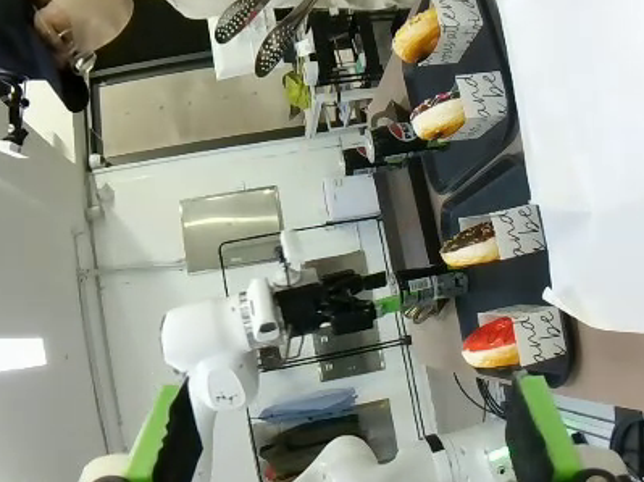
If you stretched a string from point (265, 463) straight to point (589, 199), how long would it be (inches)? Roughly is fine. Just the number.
135

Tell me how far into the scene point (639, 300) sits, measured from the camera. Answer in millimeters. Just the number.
395

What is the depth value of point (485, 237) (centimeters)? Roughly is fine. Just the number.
61

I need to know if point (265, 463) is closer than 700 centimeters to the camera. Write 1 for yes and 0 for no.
1

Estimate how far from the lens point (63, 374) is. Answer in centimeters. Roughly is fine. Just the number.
278

